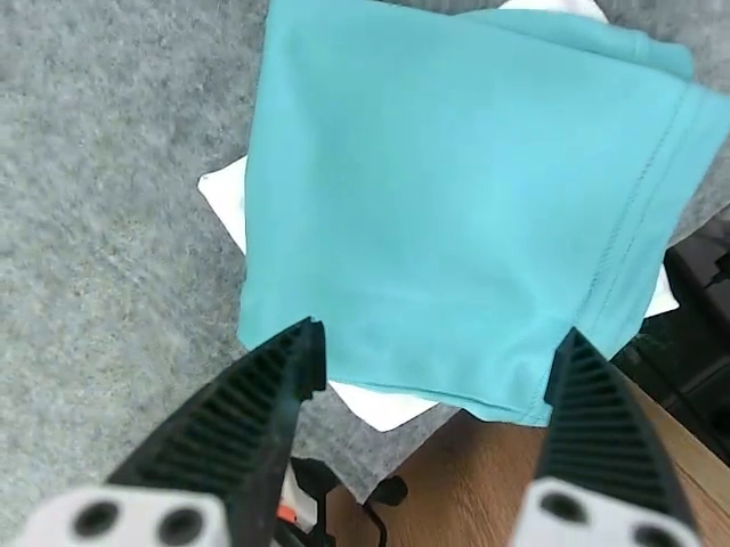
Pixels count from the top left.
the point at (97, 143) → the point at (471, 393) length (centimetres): 19.5
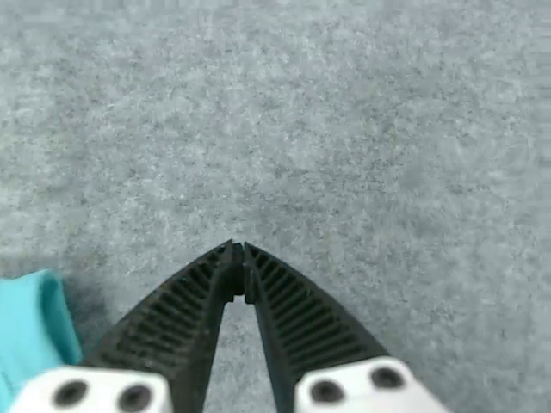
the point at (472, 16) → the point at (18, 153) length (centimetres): 24.8
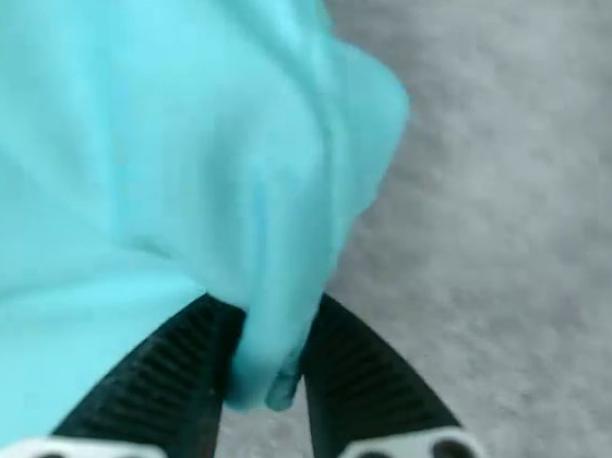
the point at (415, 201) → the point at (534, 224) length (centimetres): 2.9
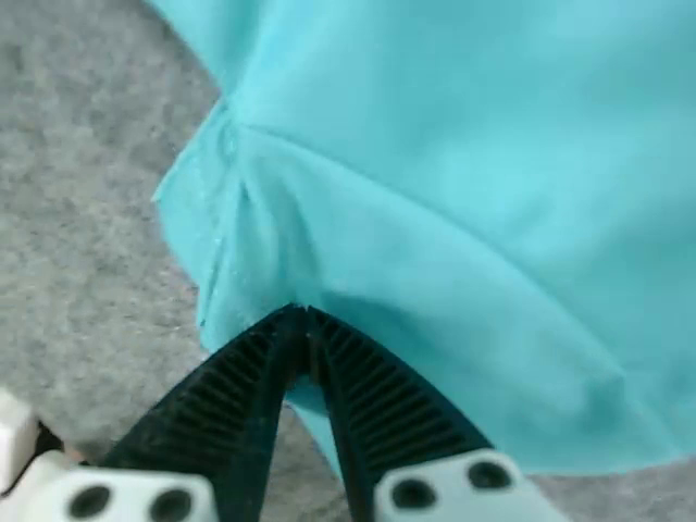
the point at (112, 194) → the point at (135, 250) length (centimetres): 1.5
